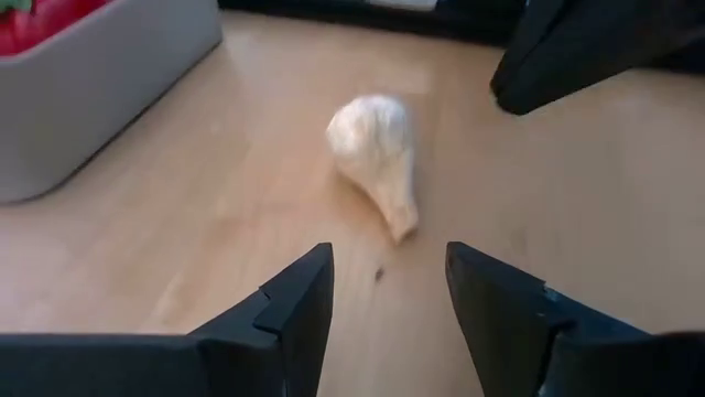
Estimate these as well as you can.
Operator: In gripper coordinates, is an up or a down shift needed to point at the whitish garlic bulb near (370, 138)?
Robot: up
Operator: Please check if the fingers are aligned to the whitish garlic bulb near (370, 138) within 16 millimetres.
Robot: nope
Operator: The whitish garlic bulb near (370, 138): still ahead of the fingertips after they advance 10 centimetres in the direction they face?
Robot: nope
